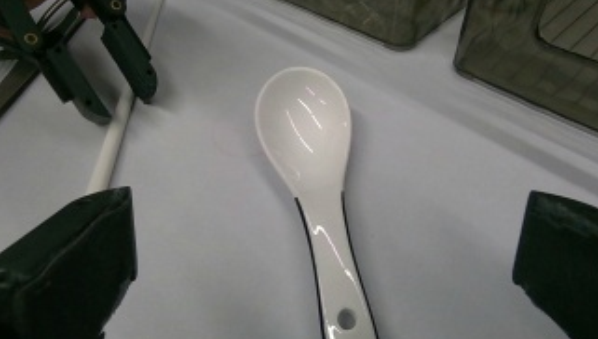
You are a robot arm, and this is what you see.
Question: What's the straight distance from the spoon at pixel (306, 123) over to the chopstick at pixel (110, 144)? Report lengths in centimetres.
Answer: About 10.1 centimetres

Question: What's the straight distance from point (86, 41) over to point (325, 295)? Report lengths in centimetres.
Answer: About 24.1 centimetres

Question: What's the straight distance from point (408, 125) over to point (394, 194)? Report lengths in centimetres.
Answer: About 4.1 centimetres

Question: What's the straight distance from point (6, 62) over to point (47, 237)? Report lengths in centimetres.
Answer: About 26.7 centimetres

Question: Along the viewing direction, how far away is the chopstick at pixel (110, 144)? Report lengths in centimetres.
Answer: About 20.2 centimetres

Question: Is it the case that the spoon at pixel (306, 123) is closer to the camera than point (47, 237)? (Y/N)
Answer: N

